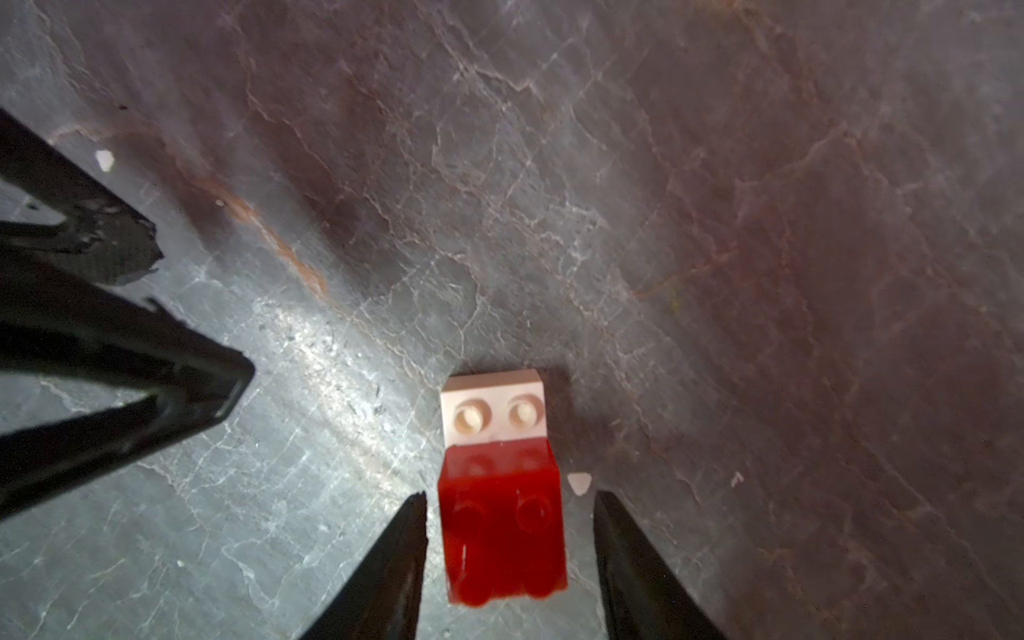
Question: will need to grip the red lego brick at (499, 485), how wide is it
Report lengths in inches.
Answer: ~1.2 in

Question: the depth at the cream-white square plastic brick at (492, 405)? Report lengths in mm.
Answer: ~109 mm

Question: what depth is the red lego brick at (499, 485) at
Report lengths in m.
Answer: ~0.092 m

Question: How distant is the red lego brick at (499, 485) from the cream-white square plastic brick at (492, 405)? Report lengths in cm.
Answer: ~2.3 cm

